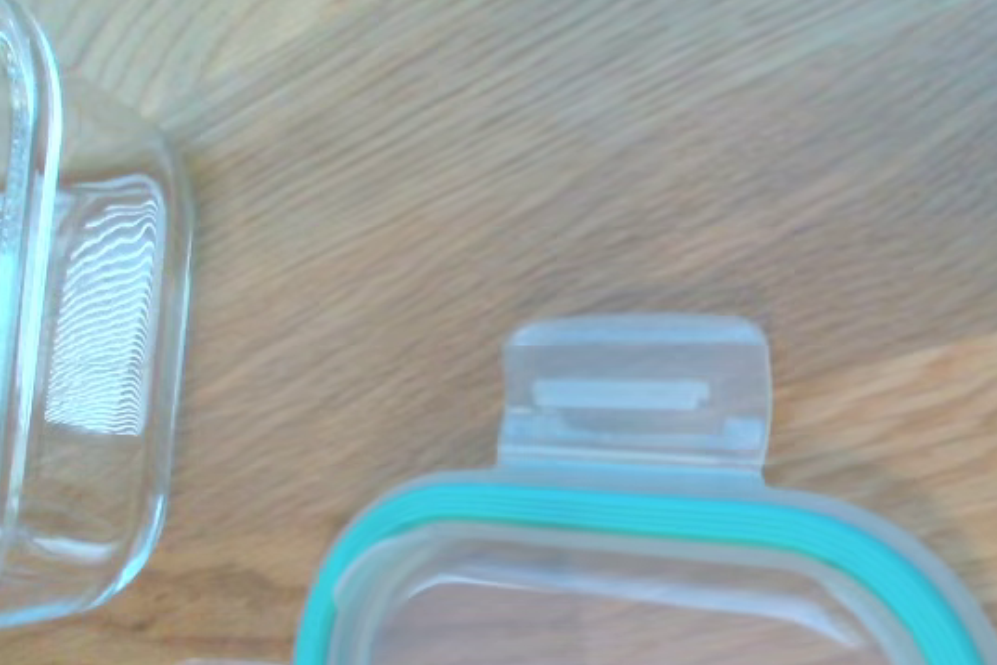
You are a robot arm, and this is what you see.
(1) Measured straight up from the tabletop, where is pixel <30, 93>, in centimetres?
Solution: Approximately 5.1 cm
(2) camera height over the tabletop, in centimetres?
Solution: Approximately 16.8 cm
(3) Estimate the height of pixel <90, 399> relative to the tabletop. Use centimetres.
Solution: Approximately 2.2 cm
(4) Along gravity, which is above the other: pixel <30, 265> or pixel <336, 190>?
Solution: Pixel <30, 265>
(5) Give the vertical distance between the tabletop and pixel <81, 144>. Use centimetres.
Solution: Approximately 2.7 cm
